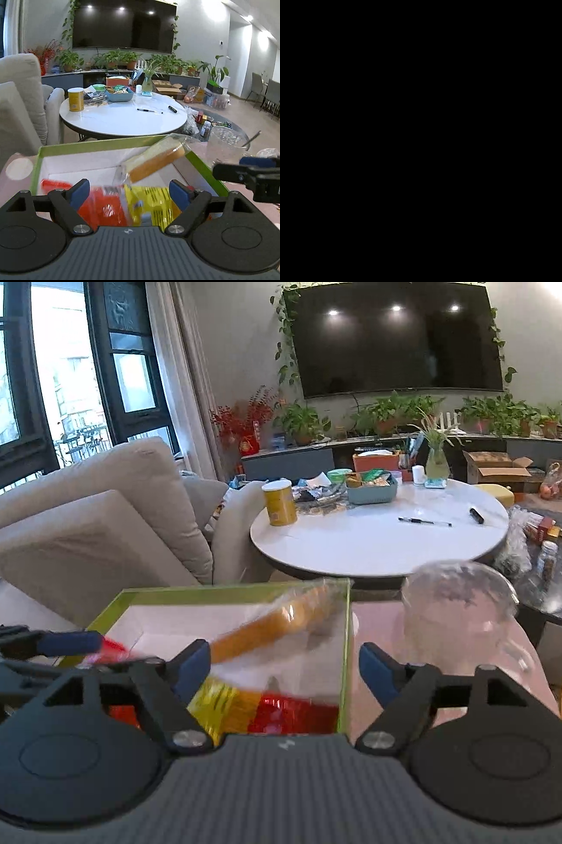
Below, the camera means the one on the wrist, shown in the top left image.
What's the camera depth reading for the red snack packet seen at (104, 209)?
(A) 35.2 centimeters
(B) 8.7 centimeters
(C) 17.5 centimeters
C
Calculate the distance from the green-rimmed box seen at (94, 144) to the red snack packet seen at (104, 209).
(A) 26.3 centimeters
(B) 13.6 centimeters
B
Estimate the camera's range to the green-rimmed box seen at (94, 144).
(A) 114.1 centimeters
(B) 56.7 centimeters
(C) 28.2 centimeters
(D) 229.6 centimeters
C
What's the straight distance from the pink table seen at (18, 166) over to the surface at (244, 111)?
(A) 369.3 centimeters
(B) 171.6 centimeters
A
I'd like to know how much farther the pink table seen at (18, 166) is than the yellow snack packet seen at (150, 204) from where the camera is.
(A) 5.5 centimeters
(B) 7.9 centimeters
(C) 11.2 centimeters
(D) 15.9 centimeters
B
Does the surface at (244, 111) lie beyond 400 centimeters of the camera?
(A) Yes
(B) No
B
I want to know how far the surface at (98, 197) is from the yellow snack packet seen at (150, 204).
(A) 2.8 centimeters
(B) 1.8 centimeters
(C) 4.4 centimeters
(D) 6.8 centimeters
D
